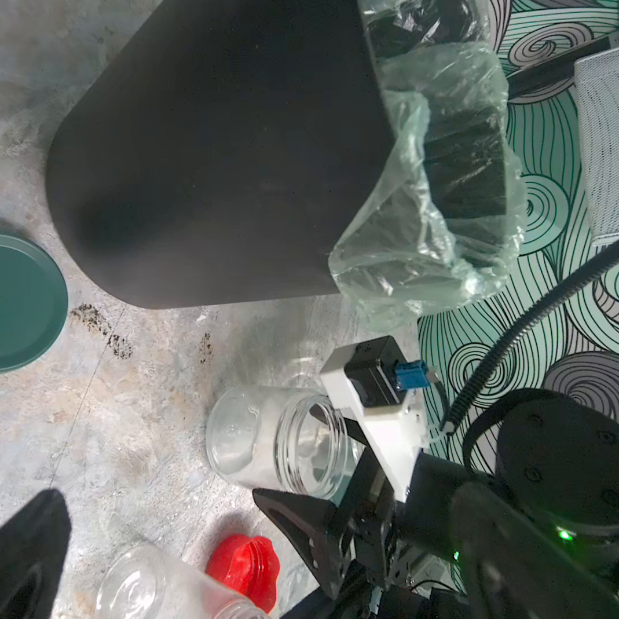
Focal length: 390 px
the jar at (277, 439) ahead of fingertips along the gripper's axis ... 154mm.
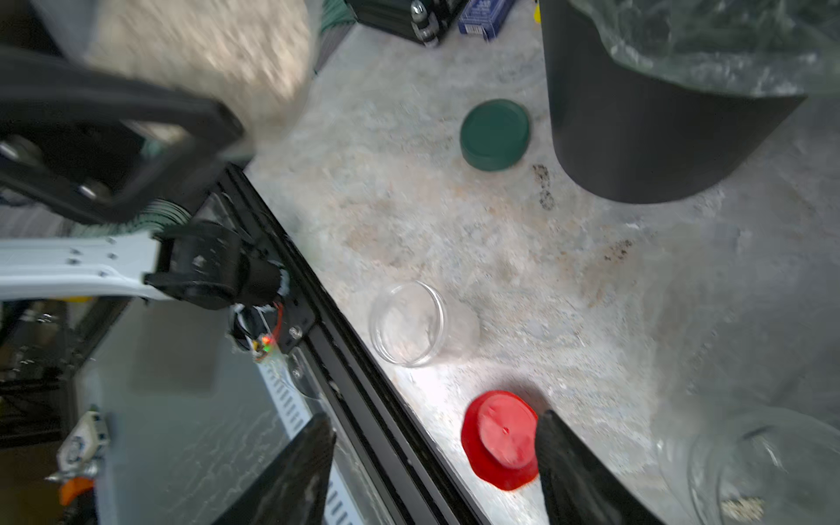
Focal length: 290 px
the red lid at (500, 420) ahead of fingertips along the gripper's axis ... 121mm.
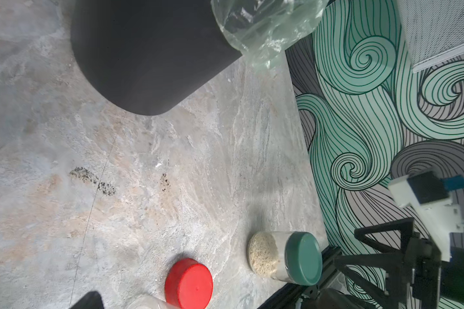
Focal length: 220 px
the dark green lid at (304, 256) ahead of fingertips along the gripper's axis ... 201mm.
